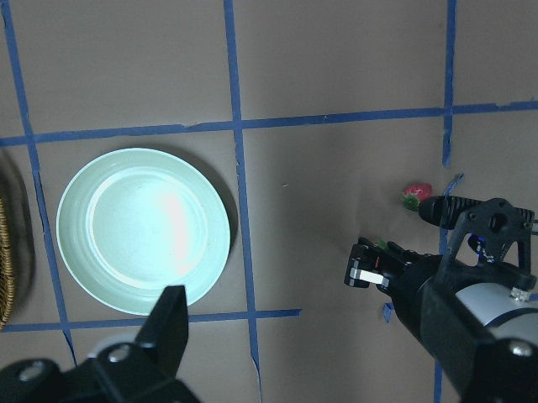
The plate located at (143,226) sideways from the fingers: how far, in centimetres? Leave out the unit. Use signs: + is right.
-17.6
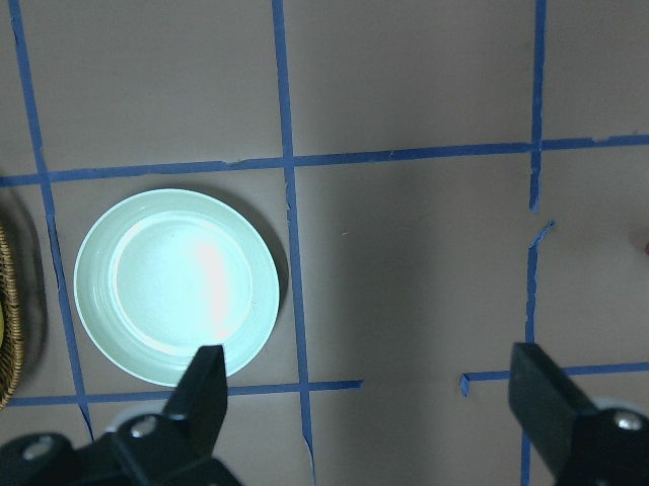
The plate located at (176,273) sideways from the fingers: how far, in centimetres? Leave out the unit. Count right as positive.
-17.4
